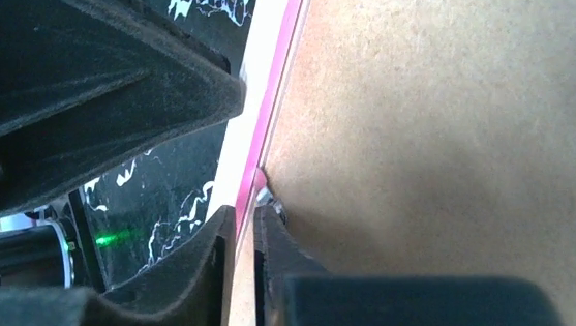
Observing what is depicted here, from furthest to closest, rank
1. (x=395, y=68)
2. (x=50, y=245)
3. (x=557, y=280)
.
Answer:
(x=50, y=245) → (x=395, y=68) → (x=557, y=280)

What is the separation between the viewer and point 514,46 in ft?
0.303

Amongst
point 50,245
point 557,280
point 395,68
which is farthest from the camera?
point 50,245

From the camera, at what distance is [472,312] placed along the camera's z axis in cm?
3.3

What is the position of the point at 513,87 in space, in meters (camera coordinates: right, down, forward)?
(0.046, -0.015, 0.093)

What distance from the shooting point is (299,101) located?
0.139 metres

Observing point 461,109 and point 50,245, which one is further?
point 50,245

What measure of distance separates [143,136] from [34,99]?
0.032 m

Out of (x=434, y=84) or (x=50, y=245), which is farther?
(x=50, y=245)

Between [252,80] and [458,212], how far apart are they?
7.6cm

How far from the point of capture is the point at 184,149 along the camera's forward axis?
0.221 m

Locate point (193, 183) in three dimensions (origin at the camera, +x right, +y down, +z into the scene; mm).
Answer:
(-46, 10, 217)

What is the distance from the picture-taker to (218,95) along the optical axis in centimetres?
13.4

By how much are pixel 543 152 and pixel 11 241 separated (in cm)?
35.7

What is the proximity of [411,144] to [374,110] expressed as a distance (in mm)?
14

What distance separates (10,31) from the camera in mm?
94

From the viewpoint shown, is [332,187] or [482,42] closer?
[482,42]

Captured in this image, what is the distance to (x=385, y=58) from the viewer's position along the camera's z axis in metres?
0.115

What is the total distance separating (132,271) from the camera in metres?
0.286

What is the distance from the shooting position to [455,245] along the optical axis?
10.5cm

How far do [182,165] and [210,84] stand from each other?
0.331 feet

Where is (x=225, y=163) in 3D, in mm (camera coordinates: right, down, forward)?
(-23, 0, 161)

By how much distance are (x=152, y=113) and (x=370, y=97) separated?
61 mm
